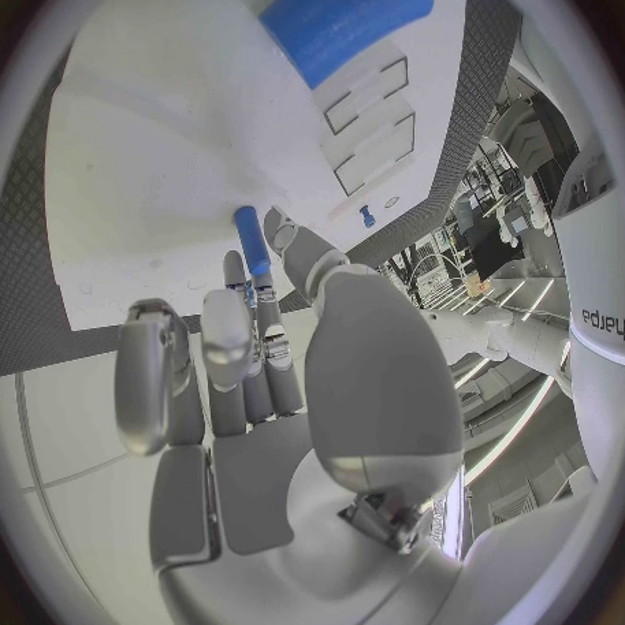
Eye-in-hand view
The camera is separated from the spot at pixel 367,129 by 94 mm.
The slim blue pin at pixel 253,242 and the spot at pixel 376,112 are 106 mm apart.
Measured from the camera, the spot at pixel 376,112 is 84 mm away.
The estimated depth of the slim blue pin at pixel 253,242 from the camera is 114 mm.
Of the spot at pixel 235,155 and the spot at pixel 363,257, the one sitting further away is the spot at pixel 363,257.
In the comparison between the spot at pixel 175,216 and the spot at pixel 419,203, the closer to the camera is the spot at pixel 175,216.
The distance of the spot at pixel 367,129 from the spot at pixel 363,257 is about 379 mm.
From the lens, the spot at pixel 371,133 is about 98 mm away.
